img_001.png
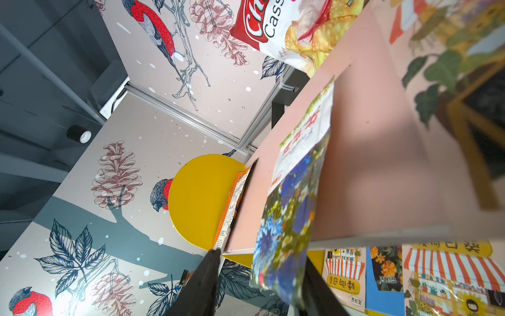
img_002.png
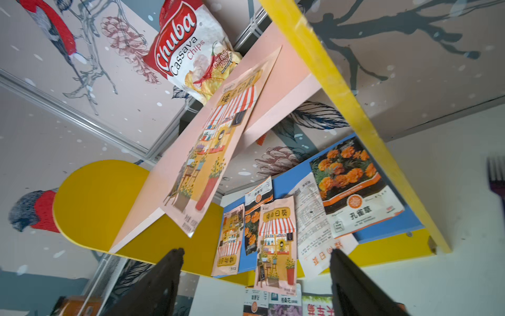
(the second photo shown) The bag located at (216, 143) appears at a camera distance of 17.1 centimetres.
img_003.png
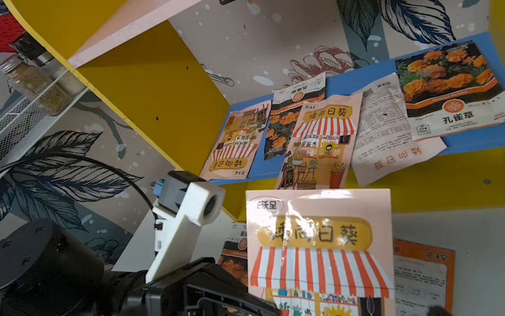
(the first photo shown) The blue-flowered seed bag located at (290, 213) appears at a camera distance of 9.7 centimetres.
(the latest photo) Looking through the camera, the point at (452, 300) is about 34.7 centimetres away.
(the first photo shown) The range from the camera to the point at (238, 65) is 48.4 centimetres.
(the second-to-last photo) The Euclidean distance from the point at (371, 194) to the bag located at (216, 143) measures 26.9 centimetres.
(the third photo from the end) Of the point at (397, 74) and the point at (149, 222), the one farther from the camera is the point at (149, 222).
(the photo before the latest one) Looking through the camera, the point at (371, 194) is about 29.1 centimetres away.
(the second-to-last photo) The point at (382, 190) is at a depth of 28.2 centimetres.
